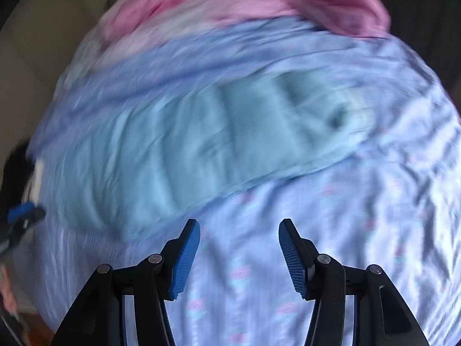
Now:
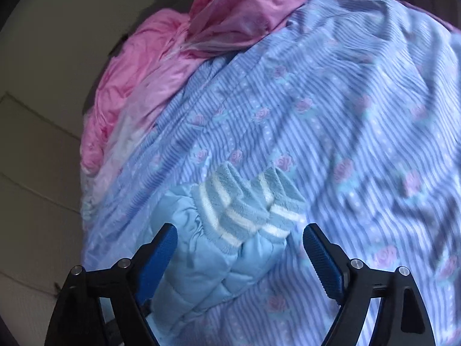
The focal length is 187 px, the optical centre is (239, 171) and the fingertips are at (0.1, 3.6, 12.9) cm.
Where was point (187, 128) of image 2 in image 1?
[274, 48]
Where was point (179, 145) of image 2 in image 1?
[259, 54]
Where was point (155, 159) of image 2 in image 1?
[233, 50]
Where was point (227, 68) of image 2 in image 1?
[321, 35]
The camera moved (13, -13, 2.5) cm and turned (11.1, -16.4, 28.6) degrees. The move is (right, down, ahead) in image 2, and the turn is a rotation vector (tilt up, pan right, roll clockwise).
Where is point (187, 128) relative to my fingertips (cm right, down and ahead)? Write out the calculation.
In image 1: (274, 48)
Lens distortion: large, but it mostly cancels out here
Without the rotation = (274, 48) rotated by (-11.1, 16.4, -28.6) degrees = (271, 75)
Disparity in x = 271 - 187 = 84 px
Pixels from centre = 271 - 239 = 32 px
Depth = (focal length * move right - pixels from centre * move ahead) / disparity = (187 * 13 - 32 * 2.5) / 84 = (2431 - 80) / 84 = 2351 / 84 = 28.0 cm
Right of the camera ~ -8.2 cm
Down from the camera ~ -6.7 cm
From the fingertips = (right, down, depth) - fingertips = (-8.2, -6.7, 28.0) - (0.1, 3.6, 12.9) = (-8.3, -10.3, 15.1) cm
Would the fingertips close on that exact spot? no
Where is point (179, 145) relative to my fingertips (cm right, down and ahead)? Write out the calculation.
In image 1: (259, 54)
Lens distortion: large, but it mostly cancels out here
Without the rotation = (259, 54) rotated by (-11.1, 16.4, -28.6) degrees = (261, 88)
Disparity in x = 261 - 179 = 82 px
Pixels from centre = 261 - 239 = 22 px
Depth = (focal length * move right - pixels from centre * move ahead) / disparity = (187 * 13 - 22 * 2.5) / 82 = (2431 - 55) / 82 = 2376 / 82 = 29.0 cm
Right of the camera ~ -9.7 cm
Down from the camera ~ -4.3 cm
From the fingertips = (right, down, depth) - fingertips = (-9.7, -4.3, 29.0) - (0.1, 3.6, 12.9) = (-9.8, -7.9, 16.1) cm
Would the fingertips close on that exact spot? no
